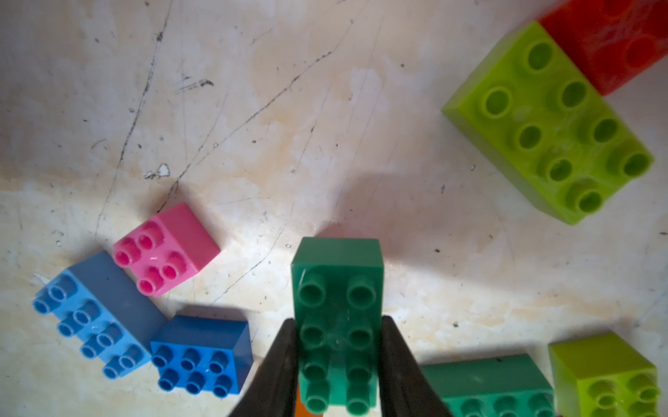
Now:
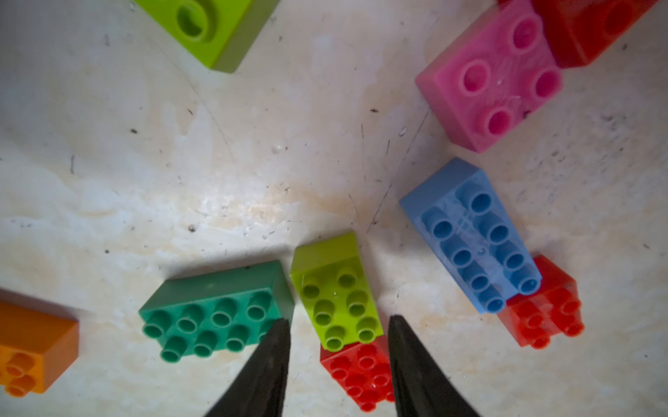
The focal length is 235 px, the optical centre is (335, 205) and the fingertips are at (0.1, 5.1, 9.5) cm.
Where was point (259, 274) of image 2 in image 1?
[518, 369]
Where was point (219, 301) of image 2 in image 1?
[499, 398]
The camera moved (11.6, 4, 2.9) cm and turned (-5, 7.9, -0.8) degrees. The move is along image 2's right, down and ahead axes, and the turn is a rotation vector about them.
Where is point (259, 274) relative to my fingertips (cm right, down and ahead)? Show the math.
Same point in image 1: (518, 369)
Lens distortion: small
Without the rotation = (518, 369) rotated by (5, -7.9, 0.8) degrees = (461, 330)
Parallax in x = 461 − 259 = 202 px
Pixels from centre = 461 − 335 = 126 px
Depth = (focal length × move right − pixels from centre × move ahead) / parallax = (235 × 11.6 − 126 × 2.9) / 202 = (2726 − 365.4) / 202 = 2360.6 / 202 = 11.7 cm
Right of the camera ≈ -3.8 cm
Down from the camera ≈ 3.2 cm
Offset = (right, down, depth) − fingertips = (-3.8, 3.2, 11.7) − (0.1, 5.1, 9.5) = (-3.9, -1.9, 2.2) cm
Would closing now pinch that exact spot? no
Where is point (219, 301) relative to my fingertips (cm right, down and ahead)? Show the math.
Same point in image 1: (499, 398)
Lens distortion: small
Without the rotation = (499, 398) rotated by (5, -7.9, 0.8) degrees = (445, 355)
Parallax in x = 445 − 219 = 226 px
Pixels from centre = 445 − 335 = 110 px
Depth = (focal length × move right − pixels from centre × move ahead) / parallax = (235 × 11.6 − 110 × 2.9) / 226 = (2726 − 319) / 226 = 2407 / 226 = 10.7 cm
Right of the camera ≈ -5.3 cm
Down from the camera ≈ 4.1 cm
Offset = (right, down, depth) − fingertips = (-5.3, 4.1, 10.7) − (0.1, 5.1, 9.5) = (-5.4, -1.0, 1.2) cm
Would closing now pinch that exact spot? no
